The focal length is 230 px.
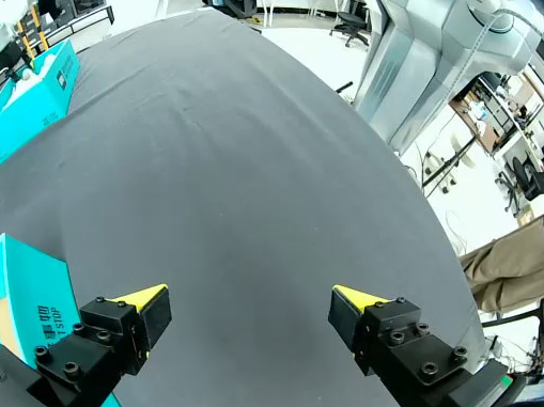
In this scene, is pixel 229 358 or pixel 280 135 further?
pixel 280 135

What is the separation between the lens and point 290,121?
1.396ft

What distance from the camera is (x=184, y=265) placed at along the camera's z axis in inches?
10.97

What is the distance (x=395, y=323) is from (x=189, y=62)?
660 millimetres

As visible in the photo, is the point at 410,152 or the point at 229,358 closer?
the point at 229,358

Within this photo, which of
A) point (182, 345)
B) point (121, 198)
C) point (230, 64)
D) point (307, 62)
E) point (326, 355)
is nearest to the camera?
point (182, 345)

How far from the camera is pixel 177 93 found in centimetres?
42.8

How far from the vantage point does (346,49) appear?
7.802 feet

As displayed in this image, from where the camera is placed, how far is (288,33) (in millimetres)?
2332

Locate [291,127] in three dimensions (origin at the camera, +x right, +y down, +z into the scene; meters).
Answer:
(0.039, -0.146, 0.417)

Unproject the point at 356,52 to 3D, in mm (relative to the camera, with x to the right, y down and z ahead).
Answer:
(1182, -2003, 2384)

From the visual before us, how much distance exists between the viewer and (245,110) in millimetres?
423

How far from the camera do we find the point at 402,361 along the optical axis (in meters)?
0.046

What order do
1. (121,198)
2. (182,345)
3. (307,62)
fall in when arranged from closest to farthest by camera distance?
(182,345), (121,198), (307,62)

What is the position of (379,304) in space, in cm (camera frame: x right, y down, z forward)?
(4.5, 4.1, 7.9)

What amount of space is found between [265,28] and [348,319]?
3.262m

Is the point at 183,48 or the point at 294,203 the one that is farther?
the point at 183,48

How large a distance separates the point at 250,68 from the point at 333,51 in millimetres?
2458

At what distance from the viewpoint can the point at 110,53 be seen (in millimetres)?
516

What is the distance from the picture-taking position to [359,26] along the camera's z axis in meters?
2.363

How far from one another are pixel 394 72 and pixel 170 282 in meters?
0.800

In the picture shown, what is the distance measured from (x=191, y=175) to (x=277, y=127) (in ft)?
0.606

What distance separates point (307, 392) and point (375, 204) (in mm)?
318
